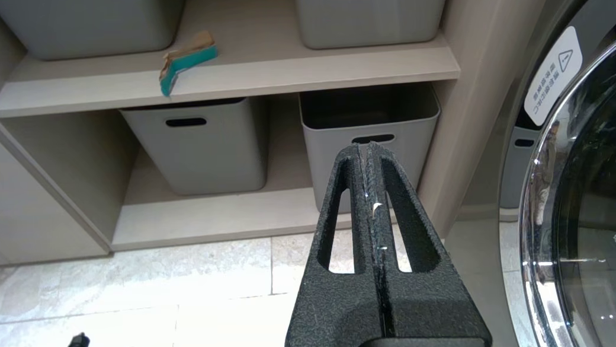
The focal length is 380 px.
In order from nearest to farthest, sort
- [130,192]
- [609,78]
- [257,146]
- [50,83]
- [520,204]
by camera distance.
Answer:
1. [609,78]
2. [520,204]
3. [50,83]
4. [257,146]
5. [130,192]

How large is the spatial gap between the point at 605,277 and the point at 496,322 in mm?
205

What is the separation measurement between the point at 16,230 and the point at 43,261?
153mm

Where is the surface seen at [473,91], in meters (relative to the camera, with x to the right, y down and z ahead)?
(0.241, -0.119, 0.533)

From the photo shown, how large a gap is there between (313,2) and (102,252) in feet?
2.412

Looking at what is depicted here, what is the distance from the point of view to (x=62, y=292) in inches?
34.45

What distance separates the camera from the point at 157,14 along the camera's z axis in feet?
2.015

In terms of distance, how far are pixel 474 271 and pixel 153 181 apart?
2.588 feet

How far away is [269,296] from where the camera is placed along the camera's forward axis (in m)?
0.831

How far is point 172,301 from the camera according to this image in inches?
33.16

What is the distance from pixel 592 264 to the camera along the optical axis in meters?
0.344

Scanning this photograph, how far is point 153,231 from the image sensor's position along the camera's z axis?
91.1 cm

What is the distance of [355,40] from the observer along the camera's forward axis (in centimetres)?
60.6

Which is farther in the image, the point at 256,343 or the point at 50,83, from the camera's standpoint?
the point at 256,343

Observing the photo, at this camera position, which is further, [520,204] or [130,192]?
[130,192]

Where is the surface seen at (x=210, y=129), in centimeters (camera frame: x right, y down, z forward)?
(-19.5, -8.9, 77.2)

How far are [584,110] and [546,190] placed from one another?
0.327 feet

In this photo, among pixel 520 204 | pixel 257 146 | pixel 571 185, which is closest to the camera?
pixel 571 185

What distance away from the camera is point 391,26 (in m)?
0.587

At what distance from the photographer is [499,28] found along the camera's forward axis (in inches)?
17.75

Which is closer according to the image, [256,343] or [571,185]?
[571,185]

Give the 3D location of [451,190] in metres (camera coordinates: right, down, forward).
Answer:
(0.275, 0.031, 0.712)

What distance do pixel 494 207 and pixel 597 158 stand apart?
175 millimetres
